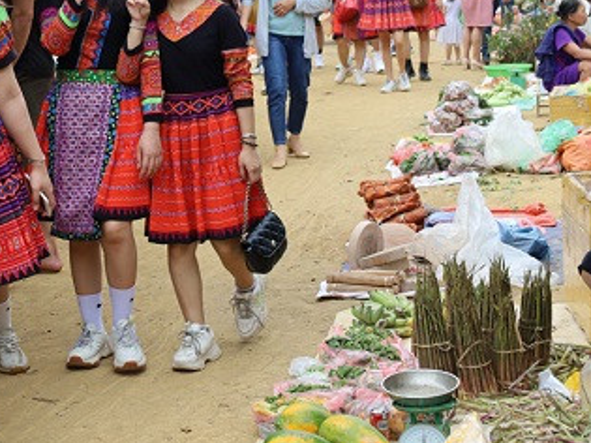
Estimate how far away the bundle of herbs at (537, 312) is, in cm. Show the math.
Edges: (541, 271), (541, 365)
Physical size ~ 37.6 cm
Size in pixels = 365 - 271 = 94 px
Focal length ~ 1280 px
Depth = focal length * physical size / size in pixels = 1280 * 37.6 / 94 = 512.0 cm
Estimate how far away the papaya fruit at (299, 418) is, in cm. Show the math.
Edges: (279, 411), (328, 416)
Physical size ~ 17.4 cm
Size in pixels = sqrt((328 - 279)**2 + (416 - 411)**2) = 49 px
Depth = focal length * physical size / size in pixels = 1280 * 17.4 / 49 = 454.5 cm
